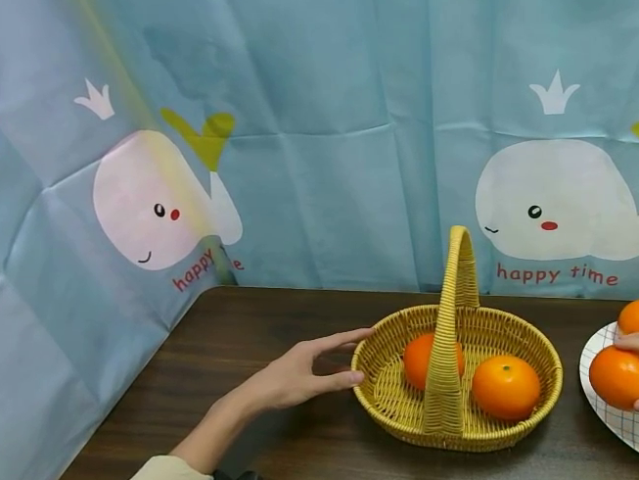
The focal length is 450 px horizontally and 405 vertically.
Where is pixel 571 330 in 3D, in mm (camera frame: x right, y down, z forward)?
(362, 148, 597)

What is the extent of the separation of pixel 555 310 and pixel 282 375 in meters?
0.432

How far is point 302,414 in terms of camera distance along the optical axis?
0.582 m

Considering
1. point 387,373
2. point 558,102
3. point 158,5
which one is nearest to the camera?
point 558,102

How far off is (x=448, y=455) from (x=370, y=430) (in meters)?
0.100

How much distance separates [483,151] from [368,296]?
0.362 meters

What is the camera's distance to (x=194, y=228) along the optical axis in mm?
785

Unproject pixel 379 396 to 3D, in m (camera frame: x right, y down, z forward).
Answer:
(0.073, 0.217, 0.563)

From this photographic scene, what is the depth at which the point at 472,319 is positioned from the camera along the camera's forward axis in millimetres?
572

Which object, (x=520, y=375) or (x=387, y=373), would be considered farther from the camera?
(x=387, y=373)

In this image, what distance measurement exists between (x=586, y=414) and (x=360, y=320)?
365mm

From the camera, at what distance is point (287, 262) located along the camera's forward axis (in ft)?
2.445

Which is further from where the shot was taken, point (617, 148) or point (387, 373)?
point (387, 373)

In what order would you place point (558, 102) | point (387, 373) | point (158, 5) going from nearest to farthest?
point (558, 102), point (158, 5), point (387, 373)

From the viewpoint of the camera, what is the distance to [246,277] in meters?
0.801

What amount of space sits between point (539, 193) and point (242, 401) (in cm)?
43.2

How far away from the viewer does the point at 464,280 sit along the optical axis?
54.7 cm

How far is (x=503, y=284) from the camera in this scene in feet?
2.187

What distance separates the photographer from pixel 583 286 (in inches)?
24.71

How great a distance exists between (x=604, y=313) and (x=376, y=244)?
0.366 m

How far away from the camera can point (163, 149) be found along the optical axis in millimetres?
715

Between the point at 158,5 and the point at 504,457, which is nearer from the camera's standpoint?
the point at 504,457

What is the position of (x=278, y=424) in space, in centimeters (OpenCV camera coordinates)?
(-4.8, 24.9, 57.9)
